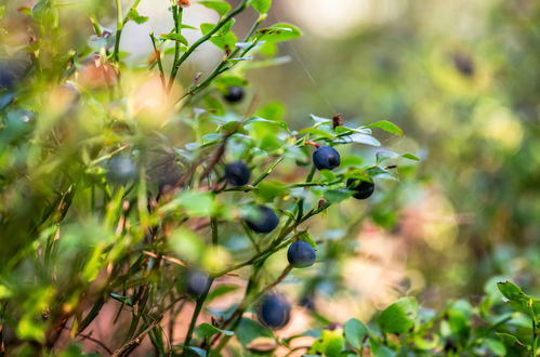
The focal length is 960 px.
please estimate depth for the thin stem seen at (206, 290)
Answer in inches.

9.1 in

